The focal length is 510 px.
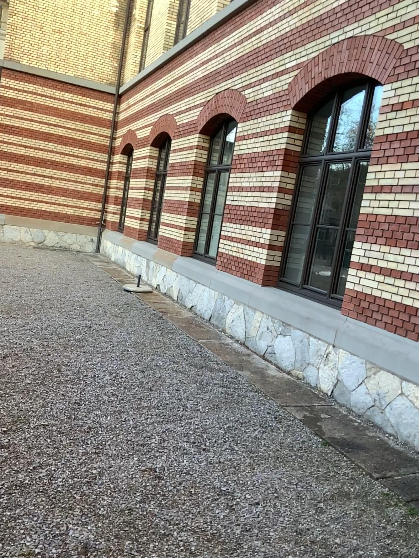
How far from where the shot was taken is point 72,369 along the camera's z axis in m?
4.92

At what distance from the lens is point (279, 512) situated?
3001mm

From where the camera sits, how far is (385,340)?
4700 mm

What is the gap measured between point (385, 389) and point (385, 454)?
74cm

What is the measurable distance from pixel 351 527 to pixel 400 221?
273cm

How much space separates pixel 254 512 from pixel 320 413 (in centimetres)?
188

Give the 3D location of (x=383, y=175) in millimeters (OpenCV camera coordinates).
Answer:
(1668, -994, 4945)

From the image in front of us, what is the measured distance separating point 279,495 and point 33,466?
151 cm

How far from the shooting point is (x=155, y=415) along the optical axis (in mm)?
4154

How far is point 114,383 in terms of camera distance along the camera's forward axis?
4727 millimetres

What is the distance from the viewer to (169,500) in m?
2.96

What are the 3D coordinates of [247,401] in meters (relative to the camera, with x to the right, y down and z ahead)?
(0.35, 1.13, 4.79)

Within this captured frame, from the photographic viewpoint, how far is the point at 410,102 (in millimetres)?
4714

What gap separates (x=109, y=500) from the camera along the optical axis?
2870mm

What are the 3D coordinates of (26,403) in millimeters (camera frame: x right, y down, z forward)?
(-1431, 975, 4003)

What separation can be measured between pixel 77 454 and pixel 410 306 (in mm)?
2976

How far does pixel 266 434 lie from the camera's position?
4.07 metres
